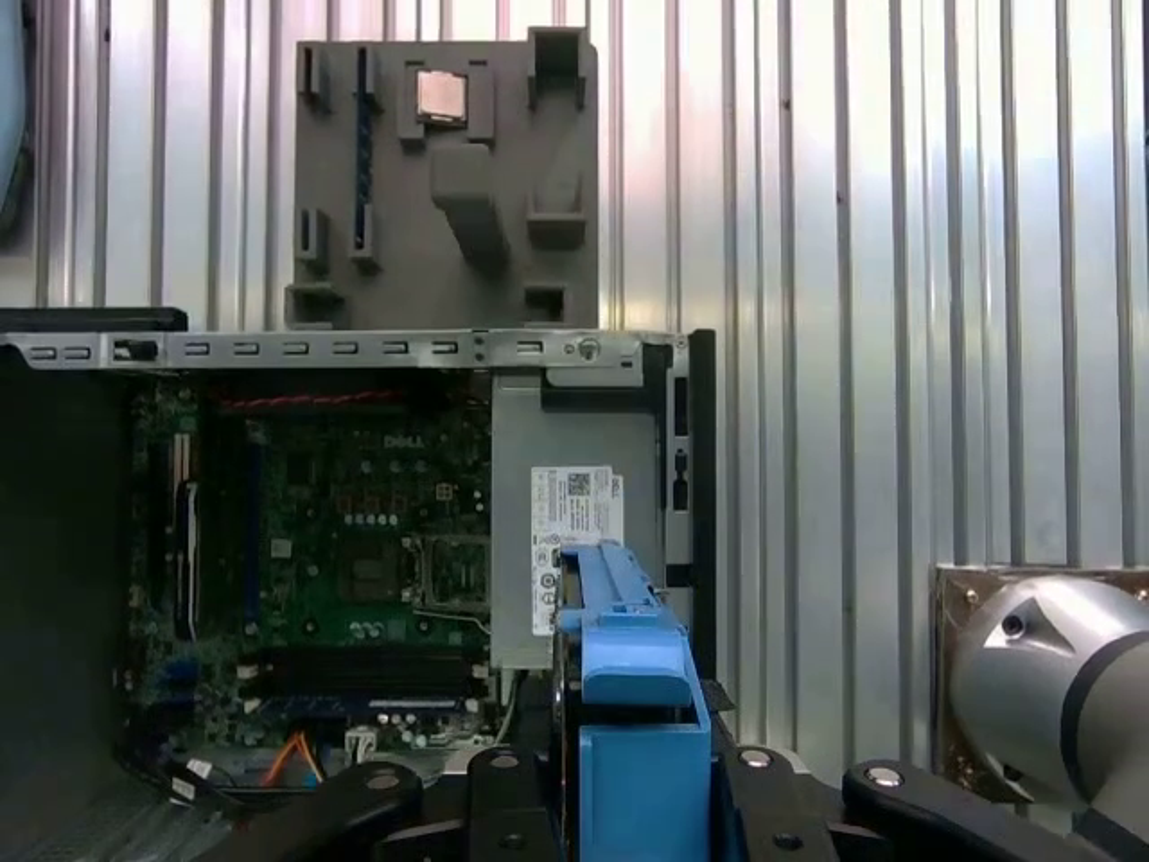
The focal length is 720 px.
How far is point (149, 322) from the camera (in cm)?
33.7
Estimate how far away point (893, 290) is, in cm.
49.8
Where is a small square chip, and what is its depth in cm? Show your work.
Position in the image: (442, 94)
Opposite edges: (440, 124), (442, 72)
Apparent size = sqrt((442 - 440)**2 + (124 - 72)**2) = 52 px
Real size ~ 3.6 cm
Depth = focal length * real size / apparent size = 720 * 3.6 / 52 = 49.8 cm
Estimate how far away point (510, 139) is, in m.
0.487
